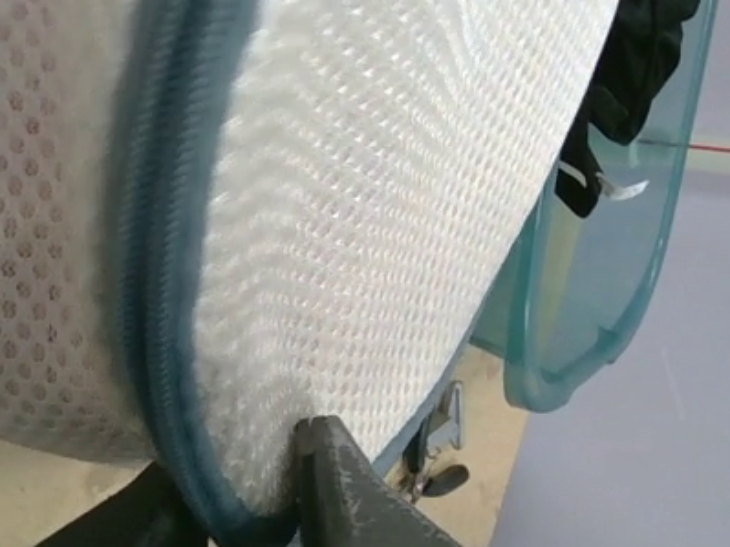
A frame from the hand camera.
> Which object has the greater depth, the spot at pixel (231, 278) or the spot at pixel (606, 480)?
the spot at pixel (606, 480)
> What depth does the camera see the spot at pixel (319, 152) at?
108 millimeters
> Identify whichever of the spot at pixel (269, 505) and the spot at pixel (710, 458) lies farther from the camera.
the spot at pixel (710, 458)
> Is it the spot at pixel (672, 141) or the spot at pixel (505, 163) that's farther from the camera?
the spot at pixel (672, 141)
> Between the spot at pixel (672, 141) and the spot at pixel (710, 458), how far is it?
254 millimeters
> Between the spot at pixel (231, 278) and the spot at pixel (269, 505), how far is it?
42 millimeters
